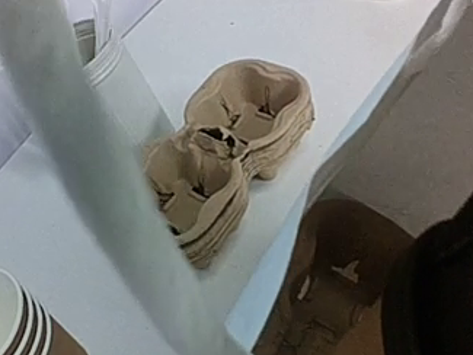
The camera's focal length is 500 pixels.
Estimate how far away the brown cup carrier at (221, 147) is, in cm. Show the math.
Real size: about 18.1 cm
Endpoints: (167, 221), (281, 67)
Apparent size = sqrt((281 - 167)^2 + (221 - 67)^2) = 192 px
Depth = focal length * real size / apparent size = 500 * 18.1 / 192 = 47.1 cm
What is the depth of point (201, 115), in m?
0.452
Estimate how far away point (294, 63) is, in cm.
54.4
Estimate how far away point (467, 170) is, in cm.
21.5
